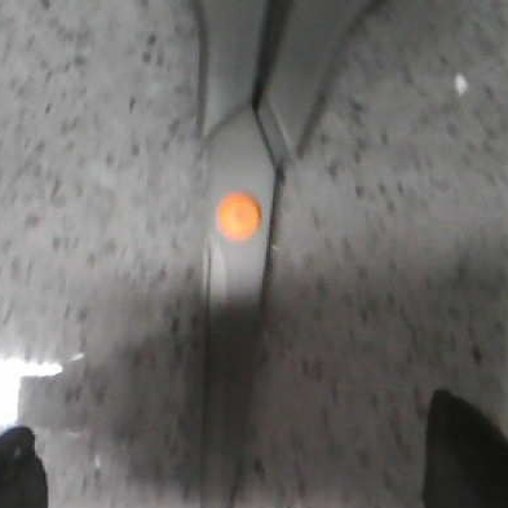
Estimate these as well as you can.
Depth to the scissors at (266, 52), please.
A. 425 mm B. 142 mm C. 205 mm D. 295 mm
B.
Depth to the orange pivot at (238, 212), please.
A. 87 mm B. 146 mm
B.
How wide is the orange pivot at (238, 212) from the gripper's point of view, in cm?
1.0 cm.
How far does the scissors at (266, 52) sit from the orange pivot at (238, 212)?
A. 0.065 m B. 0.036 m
B.
